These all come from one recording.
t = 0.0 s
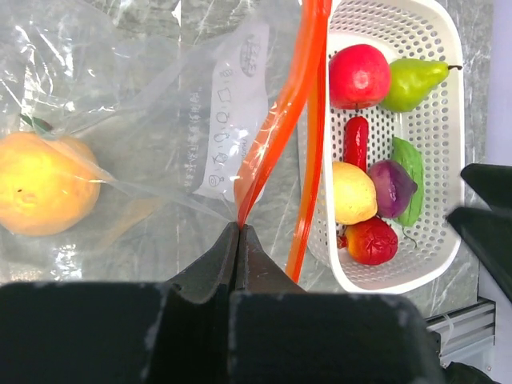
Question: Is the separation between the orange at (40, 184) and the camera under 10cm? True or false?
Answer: False.

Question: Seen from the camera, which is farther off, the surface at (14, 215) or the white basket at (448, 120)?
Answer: white basket at (448, 120)

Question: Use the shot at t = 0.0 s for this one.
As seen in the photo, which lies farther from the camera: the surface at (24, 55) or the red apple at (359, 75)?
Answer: red apple at (359, 75)

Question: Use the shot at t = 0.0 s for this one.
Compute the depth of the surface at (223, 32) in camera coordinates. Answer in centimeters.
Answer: 35.2

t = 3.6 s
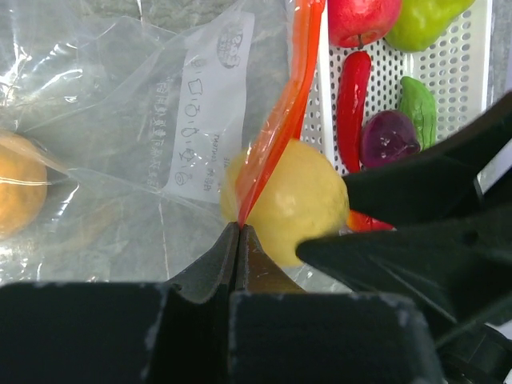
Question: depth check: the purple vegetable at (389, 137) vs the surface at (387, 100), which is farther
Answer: surface at (387, 100)

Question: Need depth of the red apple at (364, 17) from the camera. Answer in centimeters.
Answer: 28.8

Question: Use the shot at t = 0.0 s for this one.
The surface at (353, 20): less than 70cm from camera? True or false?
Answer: True.

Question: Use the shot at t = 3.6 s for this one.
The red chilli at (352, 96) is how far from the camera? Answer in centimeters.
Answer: 34.2

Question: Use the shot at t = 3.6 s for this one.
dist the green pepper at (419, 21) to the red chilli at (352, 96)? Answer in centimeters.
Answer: 10.6

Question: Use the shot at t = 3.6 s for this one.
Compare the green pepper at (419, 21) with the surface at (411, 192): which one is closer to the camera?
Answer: surface at (411, 192)

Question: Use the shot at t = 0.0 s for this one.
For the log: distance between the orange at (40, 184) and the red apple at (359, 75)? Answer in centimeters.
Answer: 33.5

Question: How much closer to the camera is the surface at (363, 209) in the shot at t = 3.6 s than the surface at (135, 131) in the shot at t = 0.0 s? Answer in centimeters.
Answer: 10.8

